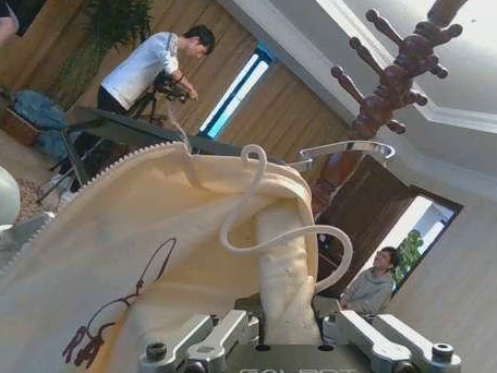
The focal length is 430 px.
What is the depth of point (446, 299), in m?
4.180
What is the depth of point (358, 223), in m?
5.263
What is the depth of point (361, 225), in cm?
528.1
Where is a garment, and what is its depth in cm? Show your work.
Location: (368, 293)
Opposite edges: (352, 282), (388, 300)
Span in the image = sqrt((388 - 352)**2 + (300 - 282)**2) = 40 px
Actual span ~ 36.8 cm
Distance = focal length * actual span / span in the image = 430 * 36.8 / 40 = 395.6 cm
